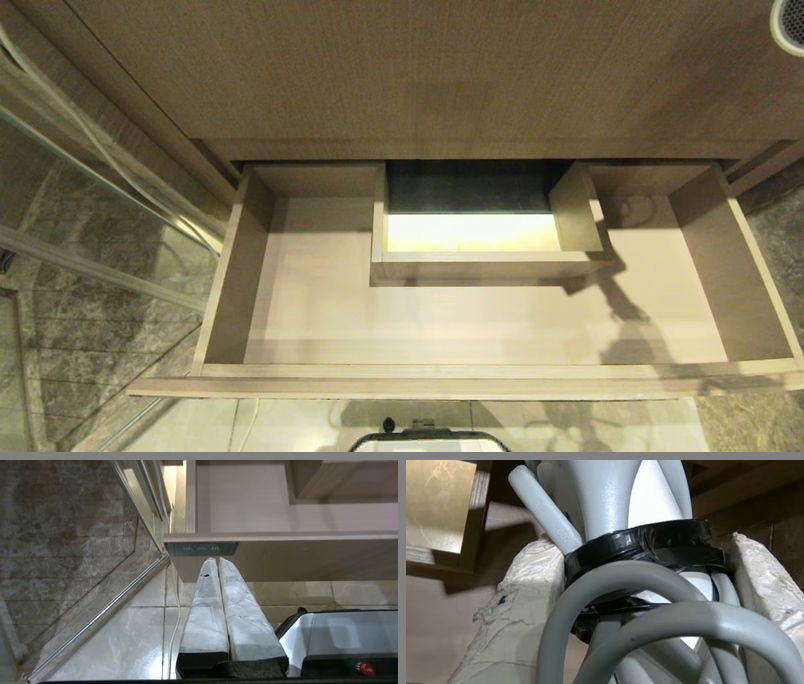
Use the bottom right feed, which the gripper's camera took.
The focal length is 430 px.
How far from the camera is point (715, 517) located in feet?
2.267

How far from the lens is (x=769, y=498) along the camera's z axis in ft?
1.912

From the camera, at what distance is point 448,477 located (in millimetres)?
646

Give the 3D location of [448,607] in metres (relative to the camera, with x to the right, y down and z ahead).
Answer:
(-0.222, 0.051, 0.612)

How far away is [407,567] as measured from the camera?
1.906 ft

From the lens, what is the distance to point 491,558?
63.8cm

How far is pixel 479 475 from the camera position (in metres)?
0.534

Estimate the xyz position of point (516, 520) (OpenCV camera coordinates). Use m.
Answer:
(-0.135, -0.078, 0.655)

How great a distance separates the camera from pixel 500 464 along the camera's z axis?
0.595 m

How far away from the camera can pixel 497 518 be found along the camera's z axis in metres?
0.647

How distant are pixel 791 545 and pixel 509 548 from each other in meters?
0.396

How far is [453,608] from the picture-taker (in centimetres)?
61.4

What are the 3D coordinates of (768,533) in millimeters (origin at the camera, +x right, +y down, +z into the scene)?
(224, -52, 580)
